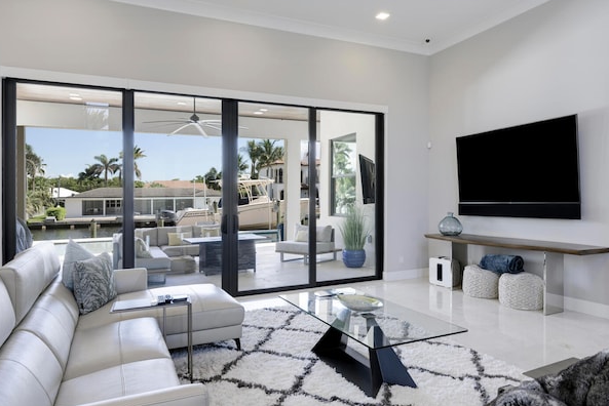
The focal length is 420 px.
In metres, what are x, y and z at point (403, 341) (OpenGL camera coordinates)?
(0.58, -0.82, -2.47)

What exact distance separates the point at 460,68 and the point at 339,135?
6.35 feet

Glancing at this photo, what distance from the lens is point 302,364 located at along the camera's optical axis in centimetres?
302

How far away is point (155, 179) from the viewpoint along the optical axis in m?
4.80

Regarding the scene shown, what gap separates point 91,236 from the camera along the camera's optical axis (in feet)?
14.9

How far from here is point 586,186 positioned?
14.4 feet

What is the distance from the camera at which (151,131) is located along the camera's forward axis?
15.7ft

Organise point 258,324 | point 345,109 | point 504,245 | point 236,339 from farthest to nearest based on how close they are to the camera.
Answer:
1. point 345,109
2. point 504,245
3. point 258,324
4. point 236,339

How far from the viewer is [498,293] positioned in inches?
198

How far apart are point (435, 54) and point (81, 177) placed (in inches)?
202

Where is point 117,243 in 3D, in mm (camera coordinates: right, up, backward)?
(-2084, -452, -4616)

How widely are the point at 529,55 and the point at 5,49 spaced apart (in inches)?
223

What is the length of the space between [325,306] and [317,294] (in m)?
0.38

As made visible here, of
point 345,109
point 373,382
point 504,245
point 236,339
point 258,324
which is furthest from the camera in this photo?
point 345,109

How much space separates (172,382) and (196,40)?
4.10 metres

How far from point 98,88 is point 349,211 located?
3560 mm

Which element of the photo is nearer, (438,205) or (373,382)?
(373,382)

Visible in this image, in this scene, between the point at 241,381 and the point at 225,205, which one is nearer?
the point at 241,381

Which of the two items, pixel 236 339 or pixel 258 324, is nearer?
pixel 236 339

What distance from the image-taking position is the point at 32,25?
4126 millimetres

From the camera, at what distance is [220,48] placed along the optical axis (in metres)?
4.98

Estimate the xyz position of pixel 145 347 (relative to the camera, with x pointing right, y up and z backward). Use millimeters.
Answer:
(-874, -792, -2276)

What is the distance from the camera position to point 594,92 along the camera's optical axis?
171 inches
